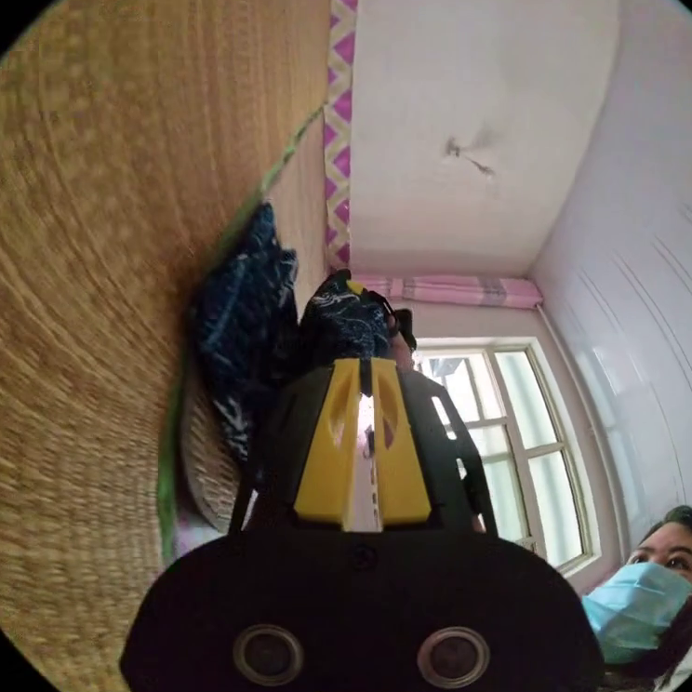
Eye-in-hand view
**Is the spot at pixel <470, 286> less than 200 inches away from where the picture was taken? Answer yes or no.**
Yes

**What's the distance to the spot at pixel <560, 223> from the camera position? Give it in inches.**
87.8 inches

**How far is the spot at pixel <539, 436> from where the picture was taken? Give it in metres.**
2.273 metres

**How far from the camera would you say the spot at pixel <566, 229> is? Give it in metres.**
2.153 metres

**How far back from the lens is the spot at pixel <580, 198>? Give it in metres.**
1.808 metres

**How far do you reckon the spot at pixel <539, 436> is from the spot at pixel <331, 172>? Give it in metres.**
3.406 metres

